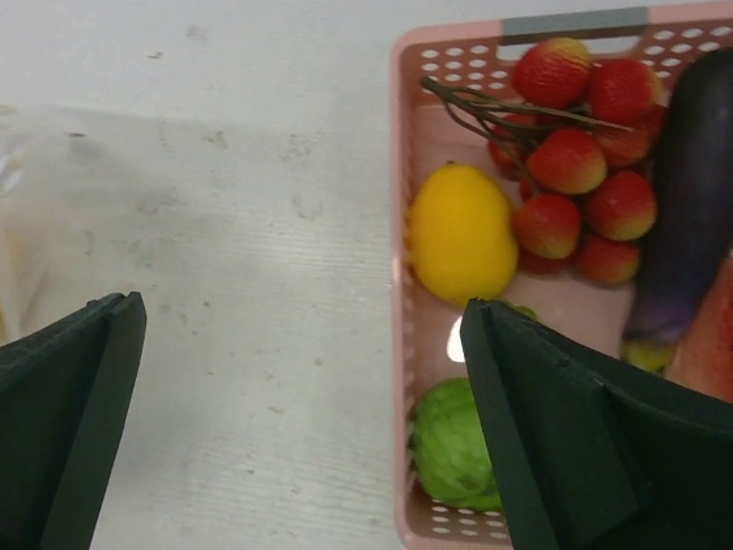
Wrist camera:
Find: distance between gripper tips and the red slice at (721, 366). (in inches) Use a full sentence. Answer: The gap from the gripper tips to the red slice at (721, 366) is around 11.3 in.
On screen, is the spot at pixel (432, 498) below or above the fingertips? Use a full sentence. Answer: In the shot, the spot at pixel (432, 498) is below the fingertips.
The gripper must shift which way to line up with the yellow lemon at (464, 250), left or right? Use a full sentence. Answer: To line up with the yellow lemon at (464, 250), the gripper must shift right.
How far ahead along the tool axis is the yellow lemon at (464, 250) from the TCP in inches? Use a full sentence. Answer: The yellow lemon at (464, 250) lies ahead of the gripper tips, along the gripper axis, by 5.0 in.
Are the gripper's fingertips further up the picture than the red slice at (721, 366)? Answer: Yes.
